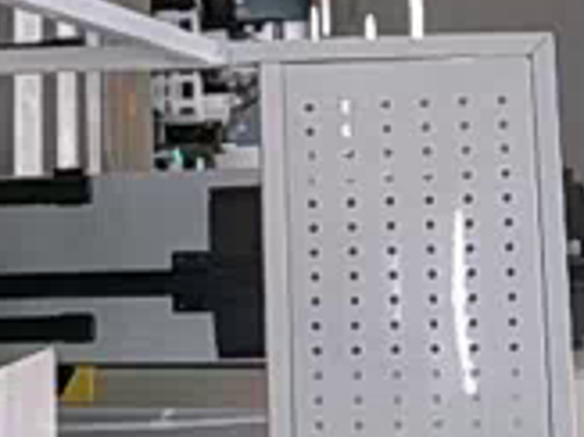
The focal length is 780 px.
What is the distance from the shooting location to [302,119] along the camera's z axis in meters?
0.525

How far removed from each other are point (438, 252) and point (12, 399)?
108.8 centimetres

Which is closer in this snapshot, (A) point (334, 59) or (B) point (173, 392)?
(A) point (334, 59)

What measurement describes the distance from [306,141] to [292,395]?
168mm

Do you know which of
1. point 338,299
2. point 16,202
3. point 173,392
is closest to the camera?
point 338,299

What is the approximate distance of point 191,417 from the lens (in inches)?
82.81

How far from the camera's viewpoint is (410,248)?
21.08 inches

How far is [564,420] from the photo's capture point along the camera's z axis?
21.55 inches

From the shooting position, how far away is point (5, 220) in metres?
2.229

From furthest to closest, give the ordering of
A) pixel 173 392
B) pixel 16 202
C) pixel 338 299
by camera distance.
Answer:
pixel 173 392 → pixel 16 202 → pixel 338 299

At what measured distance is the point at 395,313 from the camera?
534 millimetres

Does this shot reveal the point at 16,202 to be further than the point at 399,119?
Yes

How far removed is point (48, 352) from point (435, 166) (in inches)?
50.40

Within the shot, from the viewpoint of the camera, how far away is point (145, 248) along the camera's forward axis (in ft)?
7.348

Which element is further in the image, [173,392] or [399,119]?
[173,392]

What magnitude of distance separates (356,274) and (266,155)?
0.323 ft

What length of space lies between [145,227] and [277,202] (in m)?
1.784

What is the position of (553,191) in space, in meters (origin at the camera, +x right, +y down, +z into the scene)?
(0.169, -0.018, 0.550)

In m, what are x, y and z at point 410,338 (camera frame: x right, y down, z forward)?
(0.075, 0.079, 0.535)

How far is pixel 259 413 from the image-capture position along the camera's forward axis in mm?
2125

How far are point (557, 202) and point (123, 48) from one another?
308mm

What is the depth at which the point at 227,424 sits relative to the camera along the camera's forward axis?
6.919 feet

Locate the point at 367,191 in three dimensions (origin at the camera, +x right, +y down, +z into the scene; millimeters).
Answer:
(47, -18, 531)
